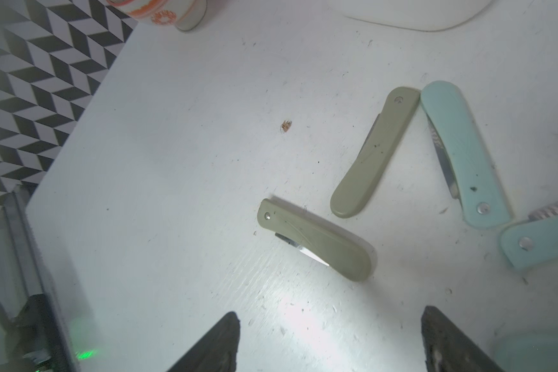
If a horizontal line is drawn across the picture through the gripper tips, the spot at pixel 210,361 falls below it.
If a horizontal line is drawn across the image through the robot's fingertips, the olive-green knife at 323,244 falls above it.
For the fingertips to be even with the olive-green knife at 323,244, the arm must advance 64 mm.
